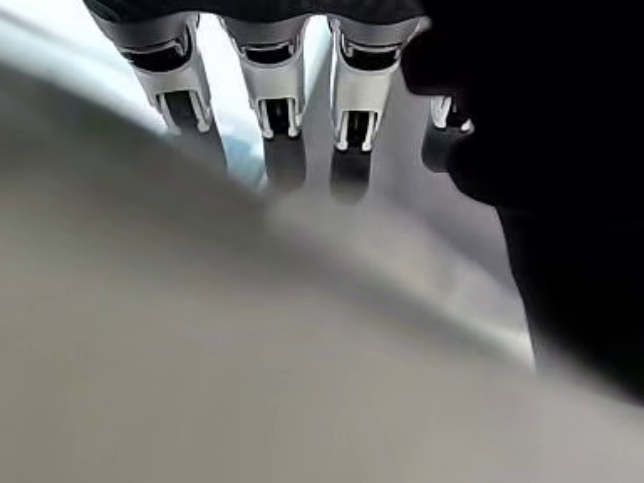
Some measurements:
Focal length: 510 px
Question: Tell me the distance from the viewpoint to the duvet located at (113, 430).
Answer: 8.8 centimeters.

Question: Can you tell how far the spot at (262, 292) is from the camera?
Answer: 11.2 centimeters.

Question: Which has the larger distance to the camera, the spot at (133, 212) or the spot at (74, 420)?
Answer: The spot at (133, 212).

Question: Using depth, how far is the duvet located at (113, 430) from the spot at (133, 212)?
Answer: 4.8 centimeters.

